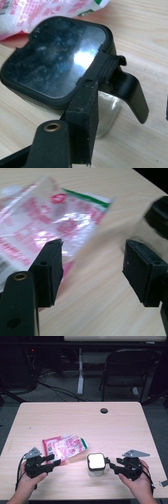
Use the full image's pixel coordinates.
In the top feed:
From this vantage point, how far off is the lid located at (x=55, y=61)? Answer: 0.137 m
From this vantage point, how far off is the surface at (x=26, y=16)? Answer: 0.296 m
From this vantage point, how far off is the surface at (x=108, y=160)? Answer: 0.175 m
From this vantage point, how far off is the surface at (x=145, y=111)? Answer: 0.154 m
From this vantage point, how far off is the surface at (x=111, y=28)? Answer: 0.263 m
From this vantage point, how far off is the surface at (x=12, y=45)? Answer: 0.310 m
